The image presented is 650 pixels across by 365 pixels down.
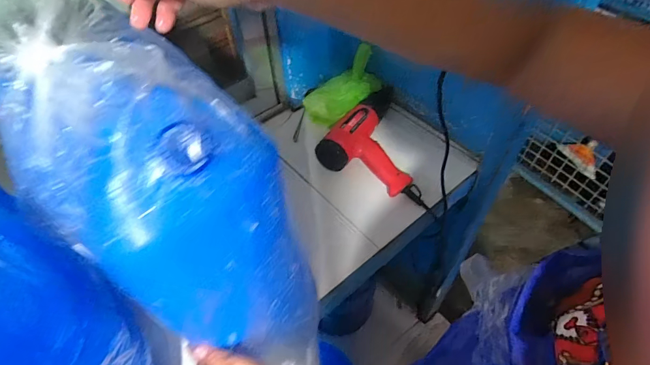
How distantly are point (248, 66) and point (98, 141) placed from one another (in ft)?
1.825

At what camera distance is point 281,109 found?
877 mm

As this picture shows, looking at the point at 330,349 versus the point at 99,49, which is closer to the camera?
the point at 99,49

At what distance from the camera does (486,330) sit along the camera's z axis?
28.0 centimetres

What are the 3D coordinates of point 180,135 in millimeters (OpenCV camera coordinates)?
(-97, -31, 248)

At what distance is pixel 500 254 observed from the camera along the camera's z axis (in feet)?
5.328

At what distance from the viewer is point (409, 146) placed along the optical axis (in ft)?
2.605

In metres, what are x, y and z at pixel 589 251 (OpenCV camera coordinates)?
(0.195, 0.051, 0.273)

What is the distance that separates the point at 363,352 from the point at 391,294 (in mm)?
238

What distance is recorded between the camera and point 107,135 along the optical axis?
25.3cm

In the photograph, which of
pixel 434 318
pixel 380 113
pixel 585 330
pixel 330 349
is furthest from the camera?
pixel 434 318

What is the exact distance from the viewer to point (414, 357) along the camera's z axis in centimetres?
140.5

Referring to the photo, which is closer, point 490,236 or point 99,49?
point 99,49

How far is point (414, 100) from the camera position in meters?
0.855

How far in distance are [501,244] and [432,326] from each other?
52.3 centimetres

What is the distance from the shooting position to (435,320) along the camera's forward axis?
1.417m

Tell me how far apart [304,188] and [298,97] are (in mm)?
271

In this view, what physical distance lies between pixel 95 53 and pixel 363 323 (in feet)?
4.409

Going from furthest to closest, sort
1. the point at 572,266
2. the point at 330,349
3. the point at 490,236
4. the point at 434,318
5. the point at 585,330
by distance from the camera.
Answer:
the point at 490,236 → the point at 434,318 → the point at 330,349 → the point at 572,266 → the point at 585,330

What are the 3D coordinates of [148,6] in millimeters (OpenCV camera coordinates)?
(-133, -133, 279)

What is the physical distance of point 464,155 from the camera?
770 millimetres

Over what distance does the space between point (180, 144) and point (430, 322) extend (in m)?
1.387

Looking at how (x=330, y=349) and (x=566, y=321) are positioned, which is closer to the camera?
(x=566, y=321)
